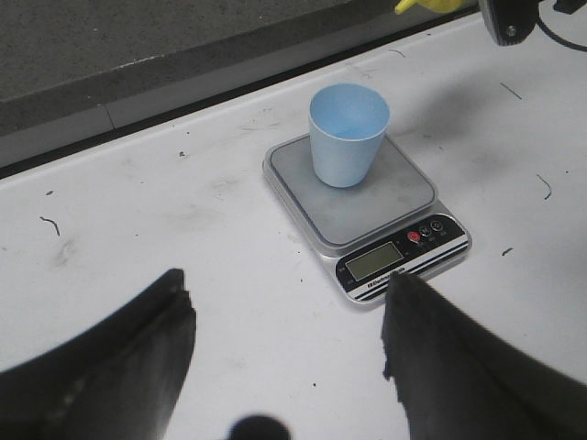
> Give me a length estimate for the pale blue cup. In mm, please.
99 mm
